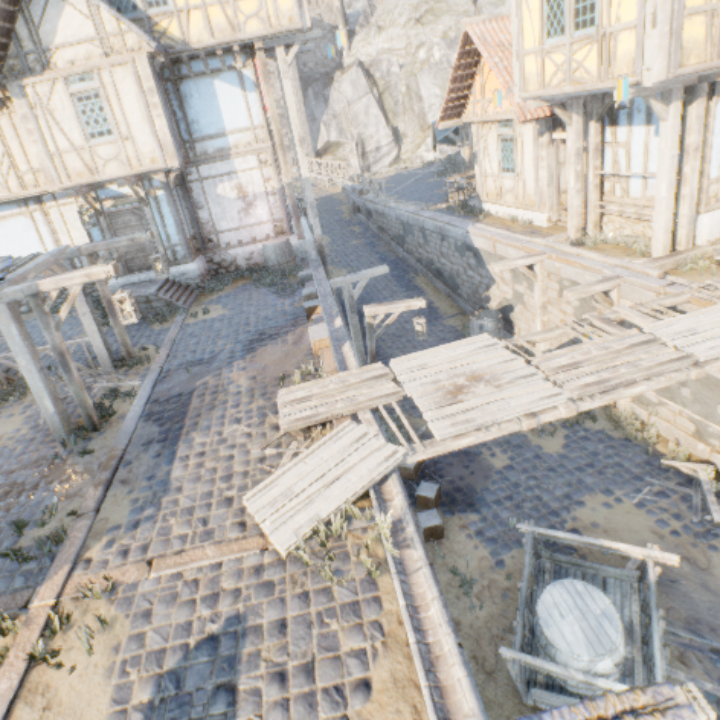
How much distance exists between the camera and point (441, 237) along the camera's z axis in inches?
728

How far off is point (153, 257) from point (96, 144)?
588 centimetres

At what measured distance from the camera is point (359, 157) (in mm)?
47604

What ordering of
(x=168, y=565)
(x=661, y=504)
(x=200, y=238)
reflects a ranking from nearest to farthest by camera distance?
1. (x=168, y=565)
2. (x=661, y=504)
3. (x=200, y=238)

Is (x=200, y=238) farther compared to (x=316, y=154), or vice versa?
(x=316, y=154)

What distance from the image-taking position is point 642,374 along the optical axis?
293 inches

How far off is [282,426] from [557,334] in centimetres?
532

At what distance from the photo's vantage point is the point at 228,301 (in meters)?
14.5

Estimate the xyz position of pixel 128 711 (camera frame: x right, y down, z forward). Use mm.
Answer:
(-2123, 3183, 4664)

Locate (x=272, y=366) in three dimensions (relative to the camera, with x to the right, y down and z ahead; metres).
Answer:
(-1.86, 0.10, 10.20)

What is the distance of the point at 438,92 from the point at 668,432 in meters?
41.0

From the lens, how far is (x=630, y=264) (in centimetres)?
1115

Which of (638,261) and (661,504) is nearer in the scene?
(661,504)

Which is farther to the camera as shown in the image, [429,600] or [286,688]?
[429,600]

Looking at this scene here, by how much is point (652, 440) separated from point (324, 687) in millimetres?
9488

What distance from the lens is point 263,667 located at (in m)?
4.83

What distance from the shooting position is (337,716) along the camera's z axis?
14.4 ft

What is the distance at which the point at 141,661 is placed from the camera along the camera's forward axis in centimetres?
506

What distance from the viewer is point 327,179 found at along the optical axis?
34.7 metres

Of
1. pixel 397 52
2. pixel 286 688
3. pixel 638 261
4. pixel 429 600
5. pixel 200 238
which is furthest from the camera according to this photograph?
pixel 397 52

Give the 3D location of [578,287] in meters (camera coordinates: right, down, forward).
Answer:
(4.77, -1.64, 10.84)

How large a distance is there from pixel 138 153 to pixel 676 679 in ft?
53.6

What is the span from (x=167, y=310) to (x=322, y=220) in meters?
15.3
